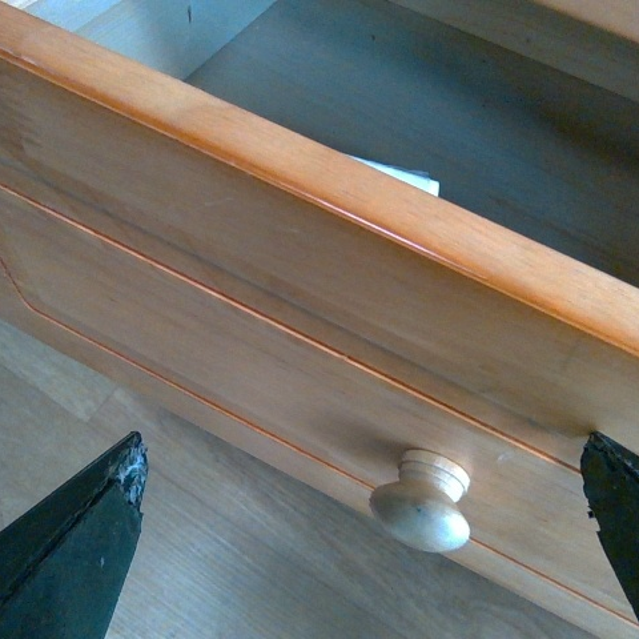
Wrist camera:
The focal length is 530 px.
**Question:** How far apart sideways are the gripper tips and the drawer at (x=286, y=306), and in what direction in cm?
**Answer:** left 1.3cm

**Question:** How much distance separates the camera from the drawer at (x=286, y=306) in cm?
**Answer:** 10.9cm

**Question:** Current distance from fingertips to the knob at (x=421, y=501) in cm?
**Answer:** 2.7cm

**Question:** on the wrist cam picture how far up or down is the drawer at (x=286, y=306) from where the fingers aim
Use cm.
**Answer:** up 1.9cm

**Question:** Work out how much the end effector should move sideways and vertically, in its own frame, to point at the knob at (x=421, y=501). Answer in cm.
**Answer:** right 1.6cm, down 2.1cm

